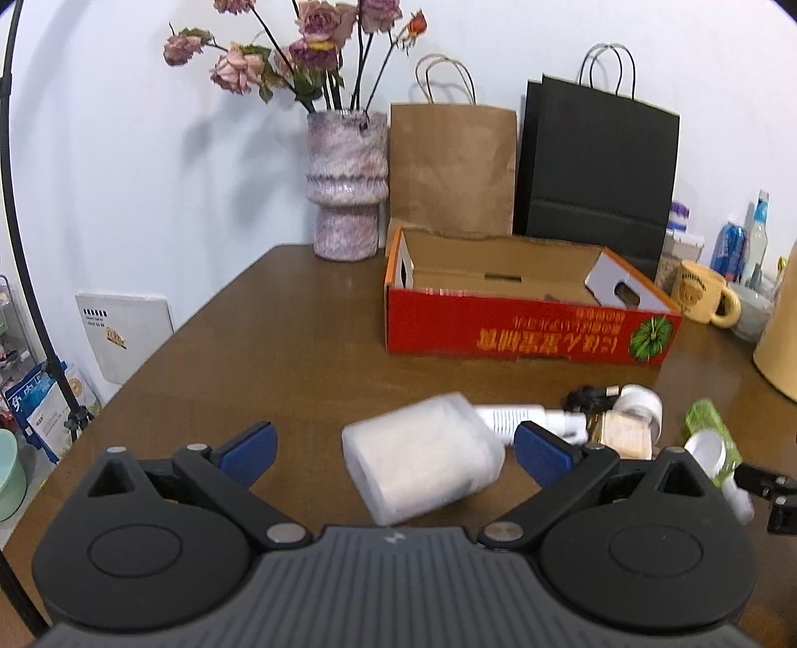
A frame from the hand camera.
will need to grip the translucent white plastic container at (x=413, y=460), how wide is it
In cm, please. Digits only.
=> 8.8
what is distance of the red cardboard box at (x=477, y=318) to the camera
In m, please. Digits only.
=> 0.335
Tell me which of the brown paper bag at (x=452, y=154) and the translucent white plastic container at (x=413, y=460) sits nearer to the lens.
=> translucent white plastic container
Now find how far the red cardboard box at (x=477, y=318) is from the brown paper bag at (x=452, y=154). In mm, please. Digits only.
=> 333
